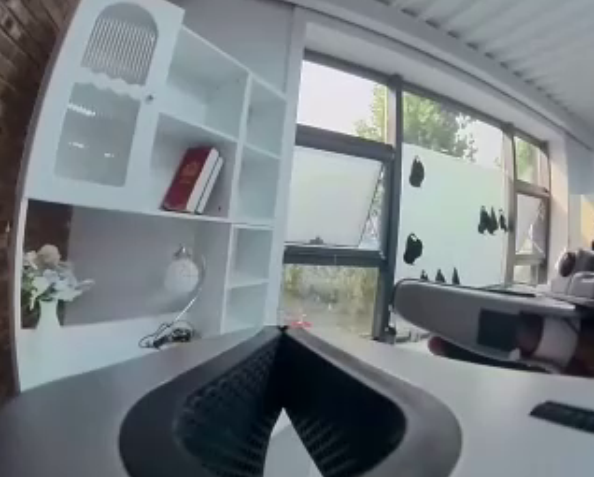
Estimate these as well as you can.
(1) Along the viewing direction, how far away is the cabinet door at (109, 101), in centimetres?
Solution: 62.0
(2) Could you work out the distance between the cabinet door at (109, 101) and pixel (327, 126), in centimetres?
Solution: 169.3
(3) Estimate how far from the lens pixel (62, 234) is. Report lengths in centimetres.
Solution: 115.6
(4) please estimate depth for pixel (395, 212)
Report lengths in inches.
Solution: 85.5
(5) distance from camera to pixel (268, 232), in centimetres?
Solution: 132.7
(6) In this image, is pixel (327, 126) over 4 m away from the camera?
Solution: No
